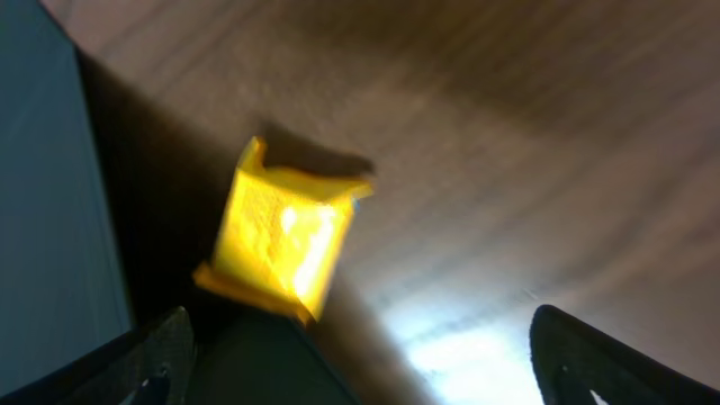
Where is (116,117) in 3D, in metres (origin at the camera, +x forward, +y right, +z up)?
(0.192, -0.127, 0.044)

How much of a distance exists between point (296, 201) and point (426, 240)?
0.203 feet

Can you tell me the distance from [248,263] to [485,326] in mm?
112

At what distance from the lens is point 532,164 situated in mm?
149

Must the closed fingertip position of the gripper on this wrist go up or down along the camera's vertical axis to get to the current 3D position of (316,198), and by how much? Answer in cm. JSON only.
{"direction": "up", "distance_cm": 3.6}

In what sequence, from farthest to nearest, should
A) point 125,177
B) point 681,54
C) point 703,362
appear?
point 125,177, point 703,362, point 681,54

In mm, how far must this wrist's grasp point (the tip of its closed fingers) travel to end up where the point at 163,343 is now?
45

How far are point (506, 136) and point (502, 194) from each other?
0.079 feet

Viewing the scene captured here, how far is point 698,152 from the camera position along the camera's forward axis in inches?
5.30

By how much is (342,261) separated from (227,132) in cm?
8.4

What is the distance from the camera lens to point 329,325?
188 mm

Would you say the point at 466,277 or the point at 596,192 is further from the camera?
the point at 466,277

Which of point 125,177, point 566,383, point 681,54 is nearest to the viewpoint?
point 566,383

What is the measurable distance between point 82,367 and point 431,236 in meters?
0.131

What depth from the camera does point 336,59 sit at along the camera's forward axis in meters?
0.159

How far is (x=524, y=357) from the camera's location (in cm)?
16.7

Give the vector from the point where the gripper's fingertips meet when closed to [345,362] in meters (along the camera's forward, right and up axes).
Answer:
(0.096, -0.005, -0.050)

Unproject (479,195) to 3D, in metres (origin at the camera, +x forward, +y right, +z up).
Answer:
(0.157, 0.053, 0.002)

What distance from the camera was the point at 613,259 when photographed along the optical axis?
0.149m

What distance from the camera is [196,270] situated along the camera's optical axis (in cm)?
20.1

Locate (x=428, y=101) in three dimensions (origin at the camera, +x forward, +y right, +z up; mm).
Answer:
(154, 30, 42)

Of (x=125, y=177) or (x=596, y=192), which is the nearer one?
(x=596, y=192)

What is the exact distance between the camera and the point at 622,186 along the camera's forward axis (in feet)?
0.469

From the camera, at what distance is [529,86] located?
143mm

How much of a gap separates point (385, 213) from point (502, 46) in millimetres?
84

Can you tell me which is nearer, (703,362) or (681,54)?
(681,54)

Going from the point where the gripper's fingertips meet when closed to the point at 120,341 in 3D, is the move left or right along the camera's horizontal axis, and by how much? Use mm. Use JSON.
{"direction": "left", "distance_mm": 48}
